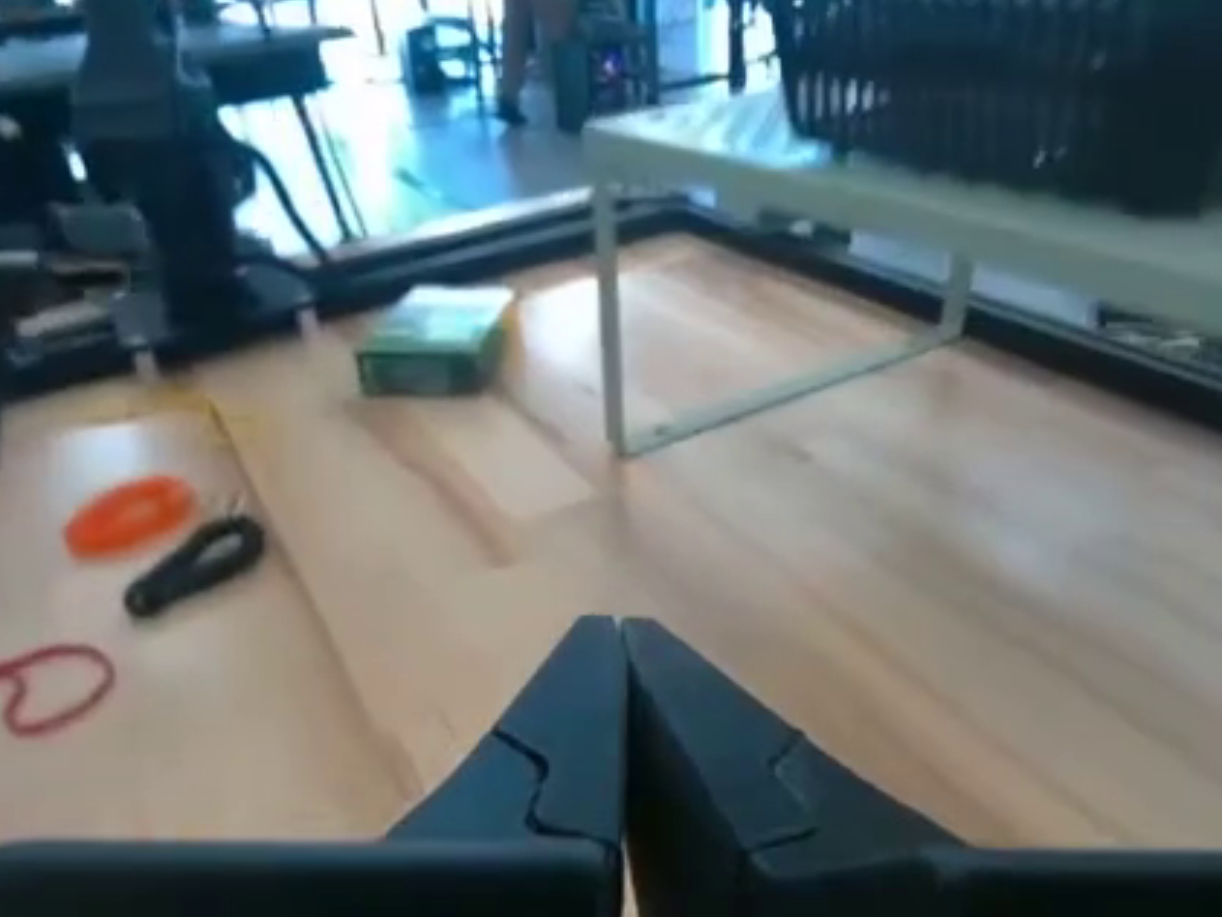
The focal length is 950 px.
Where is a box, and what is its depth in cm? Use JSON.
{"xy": [428, 355], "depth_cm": 52.4}
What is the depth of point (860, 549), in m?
0.38
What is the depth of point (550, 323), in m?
0.61
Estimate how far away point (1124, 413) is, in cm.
44.7
